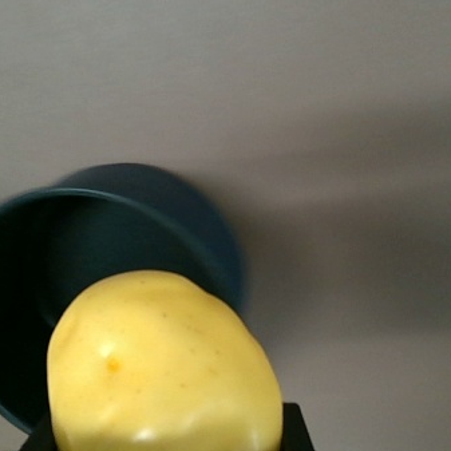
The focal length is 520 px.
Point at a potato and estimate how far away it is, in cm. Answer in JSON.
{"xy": [165, 410], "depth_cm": 11.9}
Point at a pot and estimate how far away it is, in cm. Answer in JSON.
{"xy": [35, 303], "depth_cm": 38.1}
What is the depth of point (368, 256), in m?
0.331
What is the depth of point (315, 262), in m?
0.338
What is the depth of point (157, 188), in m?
0.311
